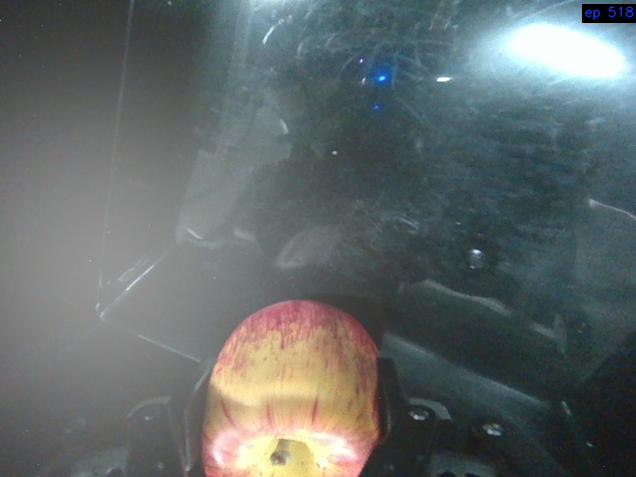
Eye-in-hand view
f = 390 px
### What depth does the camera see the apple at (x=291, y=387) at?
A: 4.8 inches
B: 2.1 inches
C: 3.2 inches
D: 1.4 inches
A

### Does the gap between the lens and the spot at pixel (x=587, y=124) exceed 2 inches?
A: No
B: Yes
B

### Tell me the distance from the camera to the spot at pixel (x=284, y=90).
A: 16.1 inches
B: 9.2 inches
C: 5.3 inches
C

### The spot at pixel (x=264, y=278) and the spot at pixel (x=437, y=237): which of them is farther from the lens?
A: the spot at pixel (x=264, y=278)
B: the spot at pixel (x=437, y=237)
A

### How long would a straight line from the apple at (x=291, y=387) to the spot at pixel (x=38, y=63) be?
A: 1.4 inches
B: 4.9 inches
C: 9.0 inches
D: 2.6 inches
B

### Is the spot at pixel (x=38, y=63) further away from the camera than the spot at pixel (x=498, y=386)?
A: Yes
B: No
B

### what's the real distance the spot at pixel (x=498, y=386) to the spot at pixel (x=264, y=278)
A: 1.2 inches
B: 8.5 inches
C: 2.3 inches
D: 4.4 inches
D

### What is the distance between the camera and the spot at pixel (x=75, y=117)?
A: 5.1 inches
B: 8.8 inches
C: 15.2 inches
A

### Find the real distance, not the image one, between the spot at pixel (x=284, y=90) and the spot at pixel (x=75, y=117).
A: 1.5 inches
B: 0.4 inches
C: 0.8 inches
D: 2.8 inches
D

